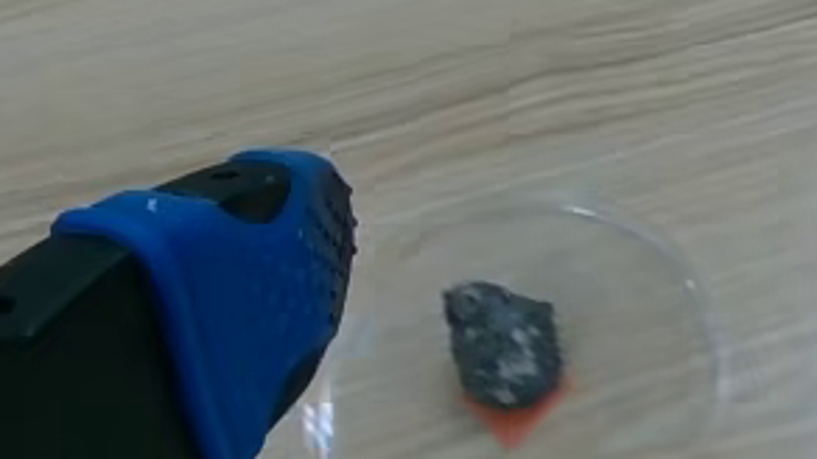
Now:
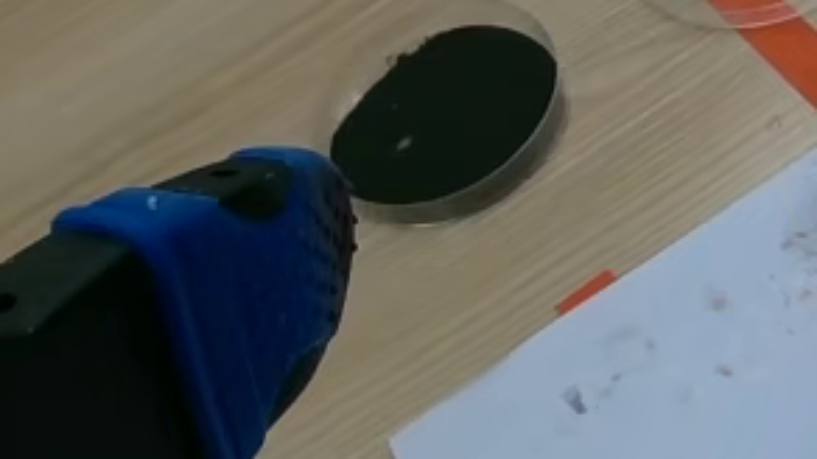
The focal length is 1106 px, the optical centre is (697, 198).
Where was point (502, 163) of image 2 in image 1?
out of view
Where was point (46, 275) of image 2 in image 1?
on the gripper
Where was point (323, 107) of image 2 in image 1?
out of view
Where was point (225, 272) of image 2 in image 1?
on the gripper
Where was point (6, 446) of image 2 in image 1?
on the gripper
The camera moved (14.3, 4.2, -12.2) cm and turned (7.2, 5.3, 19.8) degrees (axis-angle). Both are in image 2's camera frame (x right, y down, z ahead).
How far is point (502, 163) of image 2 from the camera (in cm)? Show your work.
In image 1: out of view, so can't triangulate
Depth ≈ 35.8 cm
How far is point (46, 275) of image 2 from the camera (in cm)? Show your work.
In image 1: it moves with the camera, so can't triangulate
Depth ≈ 7.9 cm
